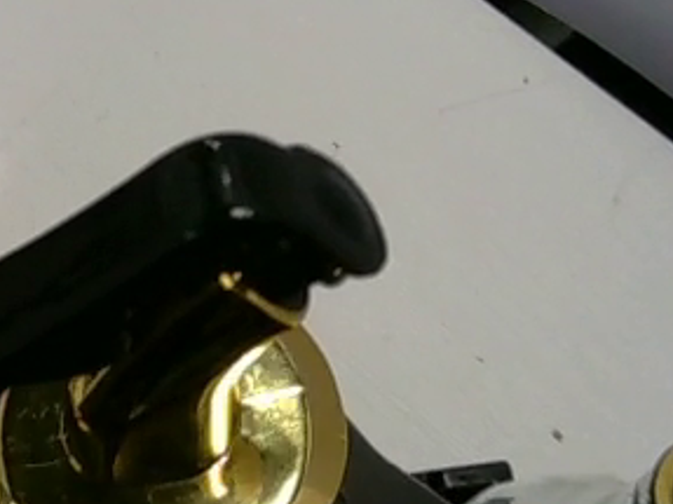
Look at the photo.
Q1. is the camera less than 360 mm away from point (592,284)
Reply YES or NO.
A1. NO

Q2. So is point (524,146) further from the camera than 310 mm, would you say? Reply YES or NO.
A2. YES

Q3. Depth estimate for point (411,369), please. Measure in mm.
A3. 500 mm

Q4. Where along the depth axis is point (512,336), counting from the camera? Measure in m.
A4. 0.523 m

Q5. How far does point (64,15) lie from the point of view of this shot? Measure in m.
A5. 0.565 m

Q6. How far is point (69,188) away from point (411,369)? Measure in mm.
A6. 215 mm

